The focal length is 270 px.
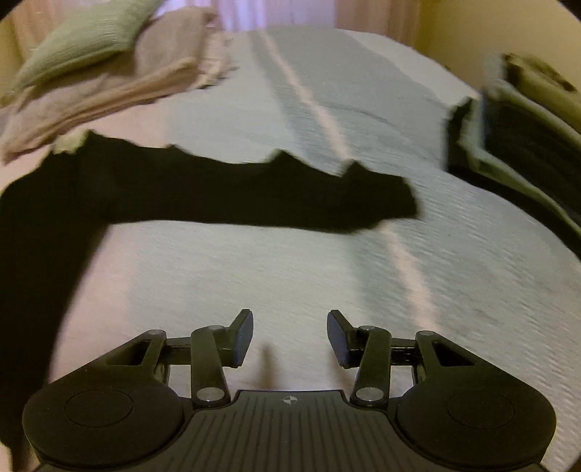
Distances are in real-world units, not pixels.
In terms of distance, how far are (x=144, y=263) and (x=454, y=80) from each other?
88.5 centimetres

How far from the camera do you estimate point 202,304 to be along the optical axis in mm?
236

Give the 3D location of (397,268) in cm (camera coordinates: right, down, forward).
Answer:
(11.2, 2.0, 25.5)

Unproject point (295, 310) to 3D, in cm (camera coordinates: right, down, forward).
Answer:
(0.8, 5.5, 23.3)

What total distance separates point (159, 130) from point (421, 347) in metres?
0.53

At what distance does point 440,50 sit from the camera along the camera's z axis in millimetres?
1467

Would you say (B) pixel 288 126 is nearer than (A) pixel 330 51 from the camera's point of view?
Yes

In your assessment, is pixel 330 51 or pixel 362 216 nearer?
pixel 362 216

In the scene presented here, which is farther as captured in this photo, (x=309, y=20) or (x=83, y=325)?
(x=309, y=20)

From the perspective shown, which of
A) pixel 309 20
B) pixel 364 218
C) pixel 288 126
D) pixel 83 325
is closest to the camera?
pixel 83 325

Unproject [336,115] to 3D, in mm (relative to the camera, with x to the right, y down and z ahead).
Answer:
(89, -237, 430)

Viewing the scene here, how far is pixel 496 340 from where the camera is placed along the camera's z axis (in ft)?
0.65

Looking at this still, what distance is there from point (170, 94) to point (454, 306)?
71.5 cm

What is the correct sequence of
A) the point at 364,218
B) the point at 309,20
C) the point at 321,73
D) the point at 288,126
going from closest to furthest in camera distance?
the point at 364,218 → the point at 288,126 → the point at 321,73 → the point at 309,20

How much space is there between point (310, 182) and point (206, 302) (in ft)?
0.61

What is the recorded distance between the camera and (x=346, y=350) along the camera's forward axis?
9.0 cm

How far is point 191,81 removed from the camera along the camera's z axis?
22.48 inches

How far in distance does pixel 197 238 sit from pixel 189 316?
3.61 inches

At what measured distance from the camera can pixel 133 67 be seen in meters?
0.51

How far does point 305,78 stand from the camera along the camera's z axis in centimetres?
53.4

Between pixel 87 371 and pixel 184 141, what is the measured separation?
0.43m

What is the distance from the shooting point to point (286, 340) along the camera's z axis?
8.53 inches

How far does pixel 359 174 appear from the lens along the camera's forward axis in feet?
1.09
